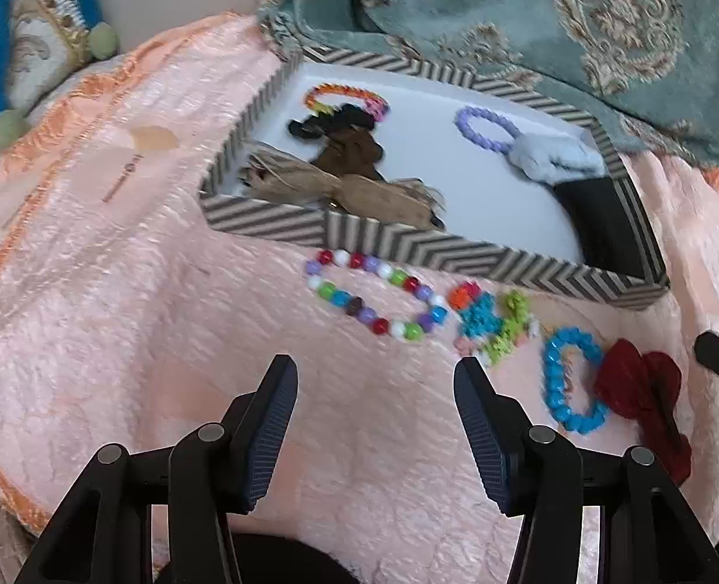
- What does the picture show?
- Two black gripper arms reach over a pink cloth with beaded bracelets, a dark red bow and a striped-edge tray holding more hair accessories and bracelets.
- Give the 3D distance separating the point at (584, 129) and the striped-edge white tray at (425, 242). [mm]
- roughly 288mm
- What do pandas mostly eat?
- Pandas mostly eat bamboo.
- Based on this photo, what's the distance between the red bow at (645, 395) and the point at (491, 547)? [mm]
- Estimated: 128mm.
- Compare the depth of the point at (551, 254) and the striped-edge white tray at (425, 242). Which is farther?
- The point at (551, 254) is deeper.
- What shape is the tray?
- Rectangular
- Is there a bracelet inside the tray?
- Yes, there are bracelets inside the tray.
